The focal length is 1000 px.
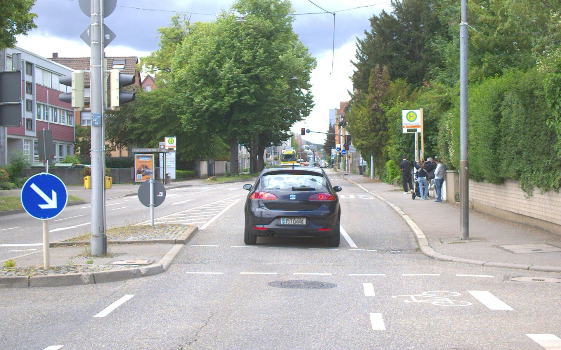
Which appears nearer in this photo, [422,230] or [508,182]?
[422,230]

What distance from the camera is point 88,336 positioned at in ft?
29.1

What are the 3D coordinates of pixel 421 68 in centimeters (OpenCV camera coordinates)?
(1062, -762, 7459)

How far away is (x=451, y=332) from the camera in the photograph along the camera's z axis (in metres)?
9.04

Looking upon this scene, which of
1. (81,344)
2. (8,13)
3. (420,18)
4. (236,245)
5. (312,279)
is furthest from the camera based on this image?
(420,18)

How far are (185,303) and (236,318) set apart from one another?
119 centimetres

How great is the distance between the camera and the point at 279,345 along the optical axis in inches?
329

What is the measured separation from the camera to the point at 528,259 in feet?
49.7

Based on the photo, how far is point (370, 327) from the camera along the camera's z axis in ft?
30.6

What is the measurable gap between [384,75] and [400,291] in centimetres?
5503

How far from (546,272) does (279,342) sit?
21.2ft

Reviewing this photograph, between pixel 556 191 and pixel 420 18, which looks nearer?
pixel 556 191

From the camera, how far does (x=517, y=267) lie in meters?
14.3

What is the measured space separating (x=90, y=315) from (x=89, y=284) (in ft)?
6.89

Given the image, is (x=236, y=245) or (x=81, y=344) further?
(x=236, y=245)

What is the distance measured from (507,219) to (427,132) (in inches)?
625

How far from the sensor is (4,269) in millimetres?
14521

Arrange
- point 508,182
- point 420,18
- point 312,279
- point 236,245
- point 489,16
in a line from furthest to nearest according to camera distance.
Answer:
point 420,18
point 489,16
point 508,182
point 236,245
point 312,279

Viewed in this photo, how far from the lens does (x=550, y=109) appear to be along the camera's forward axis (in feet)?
59.6

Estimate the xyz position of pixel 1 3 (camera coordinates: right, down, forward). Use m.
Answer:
(-7.77, -4.68, 28.04)

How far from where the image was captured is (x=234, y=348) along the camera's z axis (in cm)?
835

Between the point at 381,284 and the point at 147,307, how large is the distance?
11.1 ft

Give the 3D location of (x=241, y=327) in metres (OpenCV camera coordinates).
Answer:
(-0.35, 1.45, 9.30)
